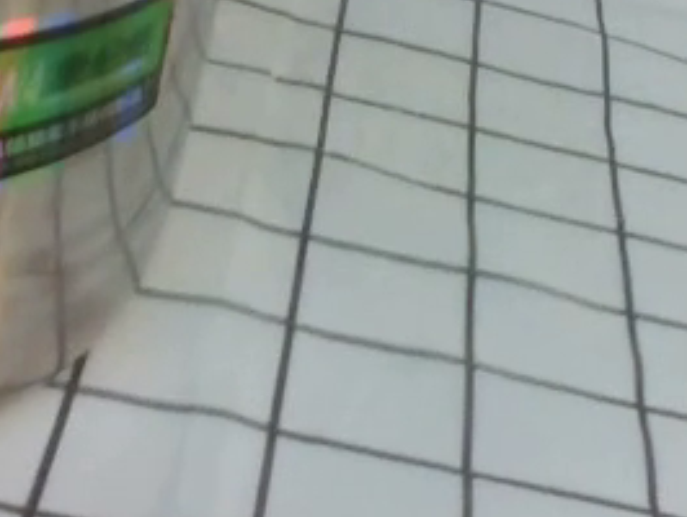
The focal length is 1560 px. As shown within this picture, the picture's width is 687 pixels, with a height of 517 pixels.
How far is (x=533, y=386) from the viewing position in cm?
40.1

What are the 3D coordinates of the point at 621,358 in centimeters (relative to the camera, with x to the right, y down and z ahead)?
(7.5, 2.7, 41.8)

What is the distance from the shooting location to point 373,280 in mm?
417

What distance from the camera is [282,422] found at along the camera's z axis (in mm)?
370

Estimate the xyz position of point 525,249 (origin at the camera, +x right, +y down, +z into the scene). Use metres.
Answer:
(0.052, -0.003, 0.446)

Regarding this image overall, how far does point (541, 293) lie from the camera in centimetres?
43.2

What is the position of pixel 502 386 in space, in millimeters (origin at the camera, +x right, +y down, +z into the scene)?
(40, 33, 398)

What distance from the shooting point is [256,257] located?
1.352ft

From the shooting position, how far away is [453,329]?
41.0cm

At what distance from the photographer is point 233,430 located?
1.185ft

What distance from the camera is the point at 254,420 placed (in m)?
0.366

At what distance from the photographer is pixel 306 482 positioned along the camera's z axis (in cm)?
35.5
